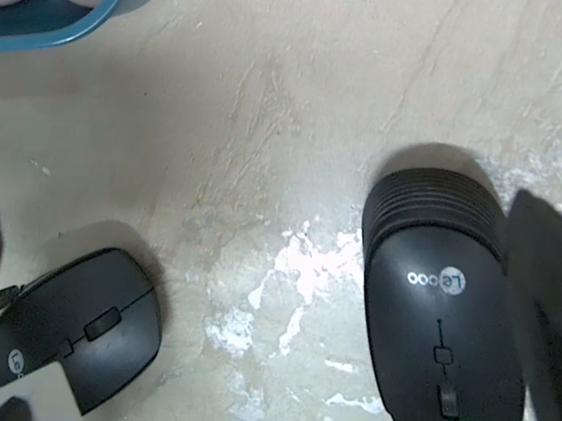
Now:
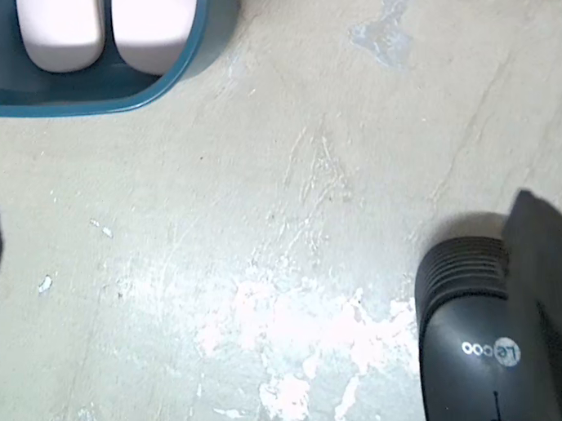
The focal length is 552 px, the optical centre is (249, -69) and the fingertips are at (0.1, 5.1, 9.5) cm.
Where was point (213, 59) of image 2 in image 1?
out of view
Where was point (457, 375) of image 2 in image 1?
[402, 304]
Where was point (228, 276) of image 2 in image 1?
[173, 212]
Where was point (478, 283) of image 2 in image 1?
[426, 214]
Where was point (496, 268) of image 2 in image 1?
[446, 200]
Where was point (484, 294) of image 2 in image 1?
[433, 224]
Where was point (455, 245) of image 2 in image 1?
[404, 177]
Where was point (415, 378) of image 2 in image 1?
[360, 307]
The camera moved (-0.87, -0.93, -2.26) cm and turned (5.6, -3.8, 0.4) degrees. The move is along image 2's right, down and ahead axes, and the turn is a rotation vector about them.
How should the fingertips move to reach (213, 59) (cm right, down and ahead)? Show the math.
Same point in image 1: out of view, so can't triangulate
Estimated depth ≈ 29.0 cm
Right of the camera ≈ -1.9 cm
Down from the camera ≈ 6.3 cm
From the fingertips = (right, down, depth) - fingertips = (-1.9, 6.3, 29.0) - (0.1, 5.1, 9.5) = (-2.0, 1.2, 19.5) cm
Would the fingertips close on that exact spot? no
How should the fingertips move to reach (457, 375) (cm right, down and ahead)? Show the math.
Same point in image 1: (402, 304)
Lens distortion: small, but non-square pixels can throw off triangulation
Estimated depth ≈ 21.7 cm
Right of the camera ≈ 8.2 cm
Down from the camera ≈ 16.3 cm
From the fingertips = (right, down, depth) - fingertips = (8.2, 16.3, 21.7) - (0.1, 5.1, 9.5) = (8.1, 11.2, 12.2) cm
Would the fingertips close on that exact spot? no
